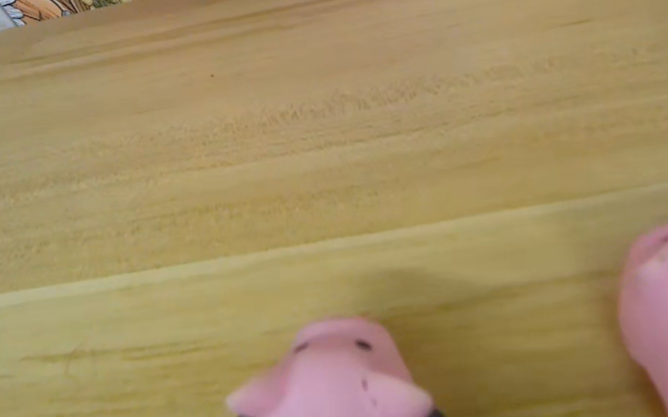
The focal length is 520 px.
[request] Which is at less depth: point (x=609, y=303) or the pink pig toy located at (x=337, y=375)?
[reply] The pink pig toy located at (x=337, y=375).
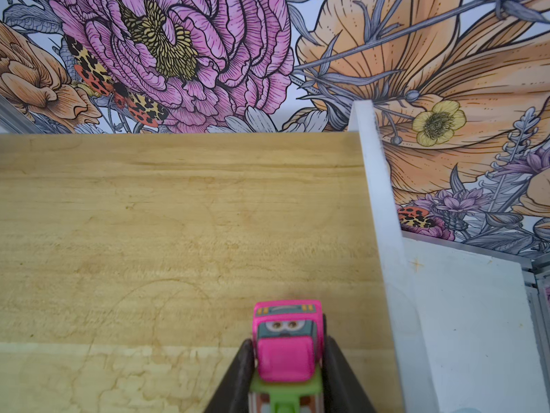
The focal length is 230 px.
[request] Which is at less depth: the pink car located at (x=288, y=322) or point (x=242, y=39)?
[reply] The pink car located at (x=288, y=322).
